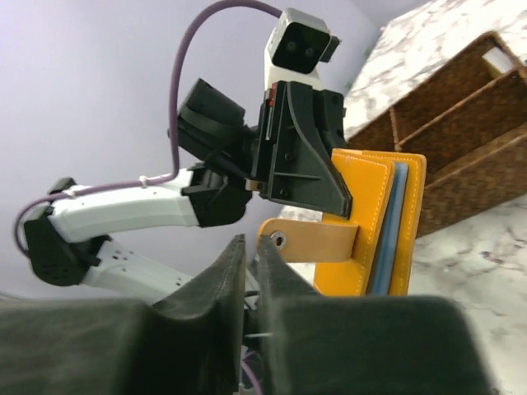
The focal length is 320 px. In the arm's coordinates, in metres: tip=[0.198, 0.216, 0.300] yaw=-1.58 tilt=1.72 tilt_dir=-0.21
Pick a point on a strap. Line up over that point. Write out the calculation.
Strap: pixel (317, 240)
Spot straight below the gripper: right of the image
Gap right in the image ≈ 0.008 m (measured in the arm's xy plane; from this camera angle, the point appears left of the landing spot)
Gap up in the image ≈ 0.017 m
Image right, in the arm's axes = (cos(yaw), sin(yaw)) = (cos(-1.58), sin(-1.58)) = (-0.009, -1.000)
Image up, in the arm's axes = (-sin(yaw), cos(yaw)) = (1.000, -0.009)
Move = gap right × image right + gap up × image up = 0.008 × (-0.009, -1.000) + 0.017 × (1.000, -0.009) = (0.017, -0.008) m
Target = tip + move = (0.198, 0.216) + (0.017, -0.008) = (0.215, 0.208) m
Distance to move = √(0.017² + (-0.008)²) = 0.019 m
Lined up to begin with (within 0.02 m)? 0.019 < 0.02, so yes
